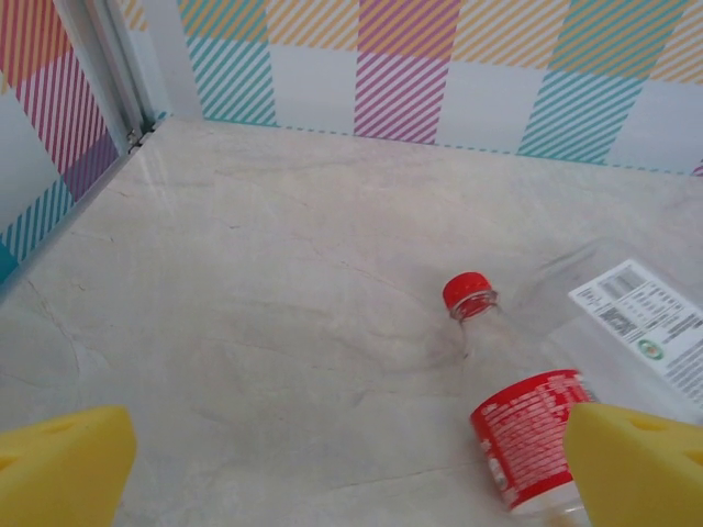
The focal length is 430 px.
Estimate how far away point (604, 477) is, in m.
0.080
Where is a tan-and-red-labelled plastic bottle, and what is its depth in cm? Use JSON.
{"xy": [521, 389], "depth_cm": 20.1}
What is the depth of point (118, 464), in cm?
8.8
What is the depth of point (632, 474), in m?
0.073
